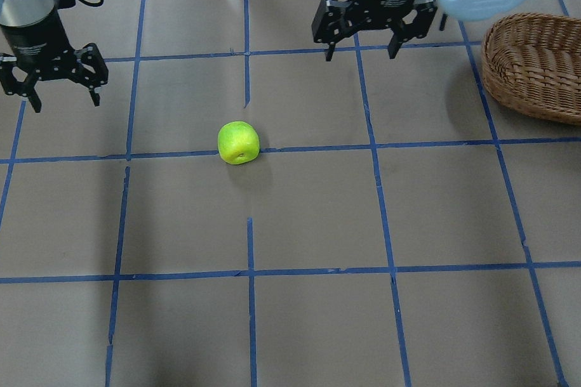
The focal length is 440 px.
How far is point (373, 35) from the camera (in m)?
0.982
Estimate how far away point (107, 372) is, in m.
0.734
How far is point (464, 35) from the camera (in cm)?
97.2
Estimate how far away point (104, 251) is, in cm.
81.5
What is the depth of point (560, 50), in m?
0.922
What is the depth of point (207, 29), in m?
1.018
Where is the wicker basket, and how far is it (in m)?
(569, 70), 0.901 m
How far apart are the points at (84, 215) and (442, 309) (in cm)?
66.0
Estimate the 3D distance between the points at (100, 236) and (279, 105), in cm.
43.7
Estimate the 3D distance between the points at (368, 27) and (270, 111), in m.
0.363
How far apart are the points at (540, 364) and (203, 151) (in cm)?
67.3
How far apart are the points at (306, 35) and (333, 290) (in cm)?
55.1
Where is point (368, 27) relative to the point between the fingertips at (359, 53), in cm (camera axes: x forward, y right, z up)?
-6.8, -0.6, 1.8
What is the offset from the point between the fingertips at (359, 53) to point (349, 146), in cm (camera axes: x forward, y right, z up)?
23.4, 4.5, -12.9
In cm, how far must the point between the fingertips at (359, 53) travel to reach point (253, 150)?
27.4
